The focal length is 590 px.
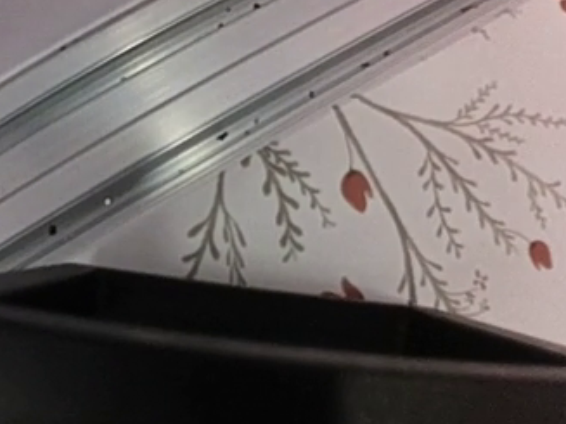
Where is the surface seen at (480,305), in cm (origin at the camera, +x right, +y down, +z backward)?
(4.2, 1.9, -11.9)

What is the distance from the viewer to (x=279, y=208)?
0.115 meters

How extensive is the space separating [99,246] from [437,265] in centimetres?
6.8

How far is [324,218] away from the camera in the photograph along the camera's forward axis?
0.116 meters

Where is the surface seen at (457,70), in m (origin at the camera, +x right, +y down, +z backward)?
(0.039, -0.031, -0.125)

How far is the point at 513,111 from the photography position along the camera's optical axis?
12.5cm

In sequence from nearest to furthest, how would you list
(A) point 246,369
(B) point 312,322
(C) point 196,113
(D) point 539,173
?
(A) point 246,369 < (B) point 312,322 < (D) point 539,173 < (C) point 196,113

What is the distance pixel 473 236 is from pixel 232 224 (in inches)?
1.98

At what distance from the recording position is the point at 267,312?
102 millimetres

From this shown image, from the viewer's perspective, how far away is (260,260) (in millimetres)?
113

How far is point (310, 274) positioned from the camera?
114 millimetres

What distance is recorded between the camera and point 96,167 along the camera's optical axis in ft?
0.461

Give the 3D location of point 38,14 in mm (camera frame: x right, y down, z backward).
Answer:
(-62, -52, -138)

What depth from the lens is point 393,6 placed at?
0.138 m

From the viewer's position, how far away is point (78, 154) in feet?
0.469

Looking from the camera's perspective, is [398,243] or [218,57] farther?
[218,57]

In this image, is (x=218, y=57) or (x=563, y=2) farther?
(x=218, y=57)

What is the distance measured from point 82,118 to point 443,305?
10.2cm

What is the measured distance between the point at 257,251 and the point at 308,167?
0.020 metres

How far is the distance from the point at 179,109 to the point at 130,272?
0.191ft

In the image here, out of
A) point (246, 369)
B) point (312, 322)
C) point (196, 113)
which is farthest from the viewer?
point (196, 113)

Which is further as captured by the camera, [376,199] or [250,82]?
[250,82]

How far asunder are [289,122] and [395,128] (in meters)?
0.022
